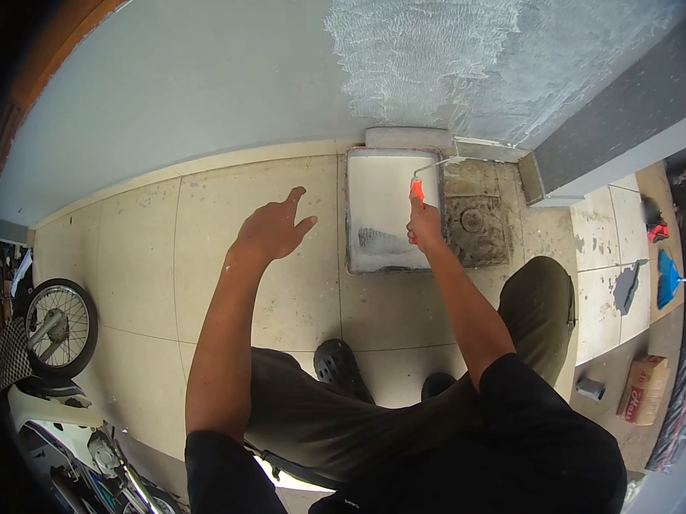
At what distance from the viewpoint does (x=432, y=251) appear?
18.82 inches

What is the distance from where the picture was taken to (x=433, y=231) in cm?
48.4

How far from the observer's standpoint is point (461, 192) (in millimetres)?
748

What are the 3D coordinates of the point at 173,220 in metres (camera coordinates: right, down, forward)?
(-0.631, -0.128, 0.817)

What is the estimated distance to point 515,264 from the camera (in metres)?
0.714

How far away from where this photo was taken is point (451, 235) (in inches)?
29.05

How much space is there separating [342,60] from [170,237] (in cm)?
80.4

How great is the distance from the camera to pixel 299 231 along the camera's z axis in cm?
40.0

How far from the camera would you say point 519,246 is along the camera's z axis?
2.341 feet

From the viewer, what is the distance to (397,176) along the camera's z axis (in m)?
0.731

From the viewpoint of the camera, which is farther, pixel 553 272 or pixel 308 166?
pixel 308 166

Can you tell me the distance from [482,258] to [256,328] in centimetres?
72.9

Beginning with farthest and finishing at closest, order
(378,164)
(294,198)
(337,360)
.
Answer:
(378,164), (337,360), (294,198)

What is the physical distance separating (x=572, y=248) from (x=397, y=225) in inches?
27.04

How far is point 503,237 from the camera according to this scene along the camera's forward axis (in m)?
0.726

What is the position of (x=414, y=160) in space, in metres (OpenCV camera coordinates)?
(0.206, -0.288, 0.725)

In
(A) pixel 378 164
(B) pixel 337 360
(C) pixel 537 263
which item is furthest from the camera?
(A) pixel 378 164

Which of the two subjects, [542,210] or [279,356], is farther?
[542,210]

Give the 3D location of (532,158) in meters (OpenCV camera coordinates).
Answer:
(0.601, -0.324, 0.646)

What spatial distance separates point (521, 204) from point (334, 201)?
62.1 centimetres

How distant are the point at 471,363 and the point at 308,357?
0.482m

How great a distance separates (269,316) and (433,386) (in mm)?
518

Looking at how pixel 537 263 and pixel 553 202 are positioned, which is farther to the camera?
pixel 553 202
